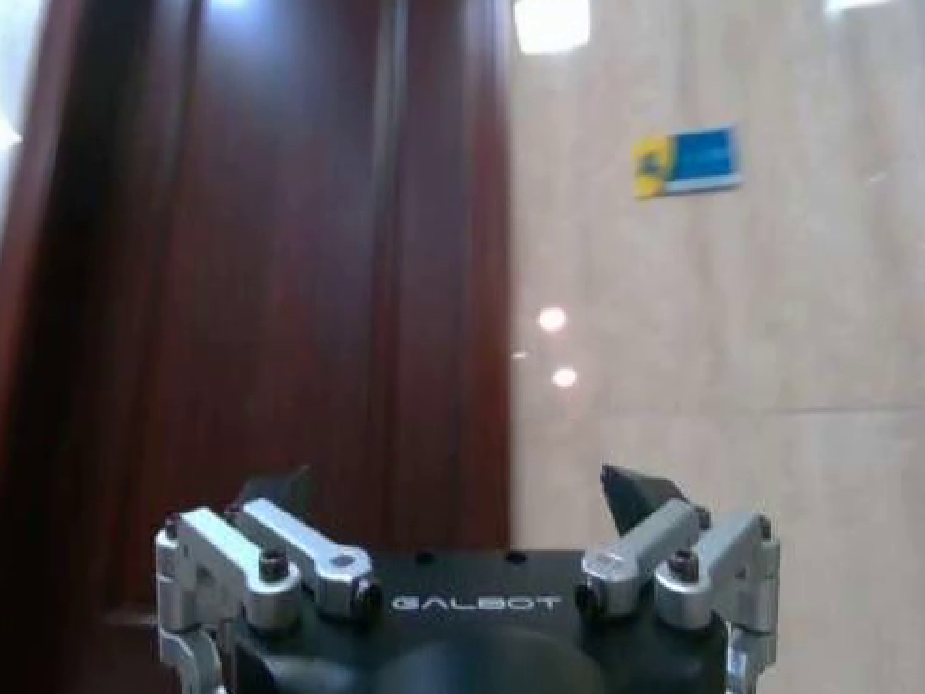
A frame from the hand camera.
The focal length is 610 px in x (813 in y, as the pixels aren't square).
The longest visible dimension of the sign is 12.4 cm.
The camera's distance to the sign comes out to 77.6 cm.
